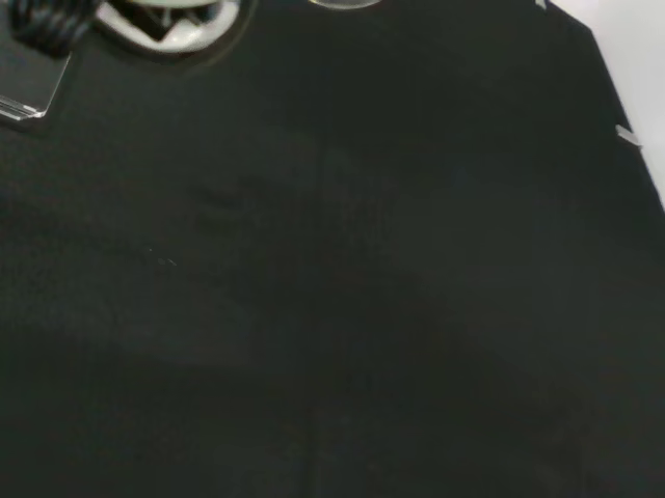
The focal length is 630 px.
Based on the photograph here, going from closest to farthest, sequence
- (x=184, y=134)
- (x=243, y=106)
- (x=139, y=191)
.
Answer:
1. (x=139, y=191)
2. (x=184, y=134)
3. (x=243, y=106)

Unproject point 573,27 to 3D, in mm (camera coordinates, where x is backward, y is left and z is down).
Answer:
(-940, -348, -328)

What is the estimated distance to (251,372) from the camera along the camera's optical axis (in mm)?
363

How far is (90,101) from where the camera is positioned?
1.325ft

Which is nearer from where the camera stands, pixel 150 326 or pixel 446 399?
pixel 150 326

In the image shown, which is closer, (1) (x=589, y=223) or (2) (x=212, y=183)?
(2) (x=212, y=183)

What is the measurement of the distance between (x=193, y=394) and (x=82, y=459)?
0.206ft

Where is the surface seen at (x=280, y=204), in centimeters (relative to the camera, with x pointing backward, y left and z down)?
(-44.1, 3.9, -3.1)

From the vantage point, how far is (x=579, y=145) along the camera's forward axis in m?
0.746

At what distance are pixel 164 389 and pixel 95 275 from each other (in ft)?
0.239

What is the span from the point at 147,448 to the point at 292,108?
0.951 feet

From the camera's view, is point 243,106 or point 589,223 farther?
point 589,223

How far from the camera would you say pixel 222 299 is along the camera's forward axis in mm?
377

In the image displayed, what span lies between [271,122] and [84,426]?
264 mm

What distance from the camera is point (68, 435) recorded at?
297 millimetres

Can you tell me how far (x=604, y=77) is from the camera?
904mm

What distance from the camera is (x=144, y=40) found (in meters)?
0.441

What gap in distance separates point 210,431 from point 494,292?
27.6cm

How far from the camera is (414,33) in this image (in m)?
0.674

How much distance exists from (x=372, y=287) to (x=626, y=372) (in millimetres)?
267

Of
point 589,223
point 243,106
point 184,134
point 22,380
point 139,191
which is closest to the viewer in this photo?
point 22,380

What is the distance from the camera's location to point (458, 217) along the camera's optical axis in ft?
1.791

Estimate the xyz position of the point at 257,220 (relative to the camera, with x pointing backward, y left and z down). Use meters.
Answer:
(-0.422, 0.052, -0.020)
